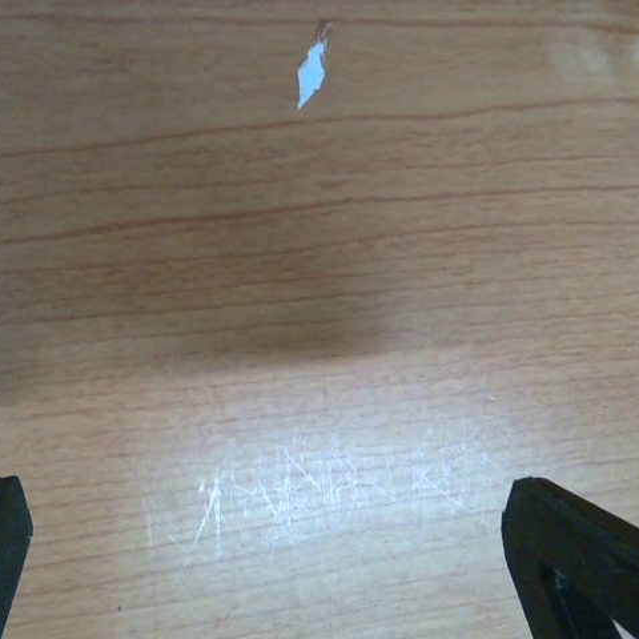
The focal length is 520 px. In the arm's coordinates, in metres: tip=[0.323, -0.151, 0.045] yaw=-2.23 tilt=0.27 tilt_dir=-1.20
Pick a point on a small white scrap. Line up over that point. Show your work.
Small white scrap: at (313, 72)
Where the gripper would land: (247, 435)
Offset right in the image ≈ 0.015 m
Offset up in the image ≈ 0.084 m
Image right, in the arm's axes = (cos(yaw), sin(yaw)) = (cos(-2.23), sin(-2.23)) = (-0.612, -0.790)
Image up, in the arm's axes = (-sin(yaw), cos(yaw)) = (0.790, -0.612)
Move = offset right × image right + offset up × image up = 0.015 × (-0.612, -0.790) + 0.084 × (0.790, -0.612) = (0.057, -0.063) m
New position = tip + move = (0.323, -0.151) + (0.057, -0.063) = (0.380, -0.214) m
Distance to move = √(0.057² + (-0.063)²) = 0.085 m
Lined up already (within 0.02 m)? 0.085 ≥ 0.02, so no
